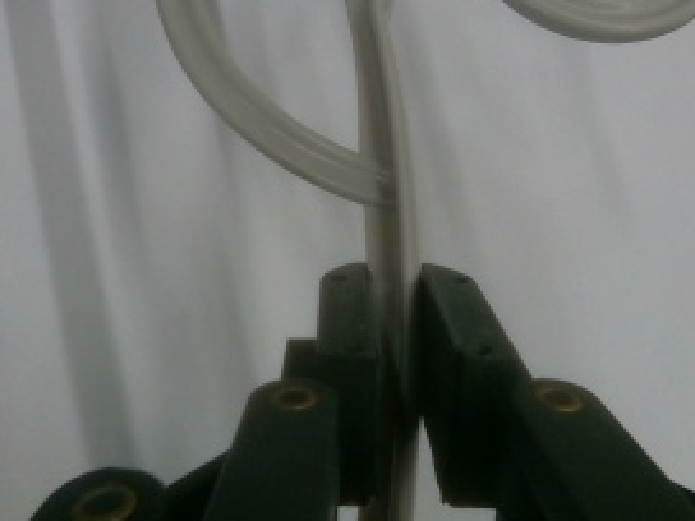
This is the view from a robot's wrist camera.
Say which is more distant from the camera: the surface at (254,305) or the surface at (650,111).
=> The surface at (650,111)
the camera and the surface at (1,284) less than 30 centimeters apart?
=> Yes
Looking at this photo, what's the depth of the surface at (233,185) in cm? Round it.
=> 17 centimeters
Estimate the extra distance from the camera to the surface at (514,256) compared with the surface at (95,323). [cm] Round it.
=> 6 centimeters
So how far is the surface at (254,305) from the surface at (95,323) in cm? Round it.
=> 4 centimeters
Quick one: depth of the surface at (26,223) in cm? Round it.
=> 15 centimeters
Any idea how far the surface at (650,111) is from the surface at (514,256) in cm? Round it.
=> 11 centimeters
Find the distance between the surface at (26,223) and the surface at (1,284). [cm] Round it.
=> 2 centimeters
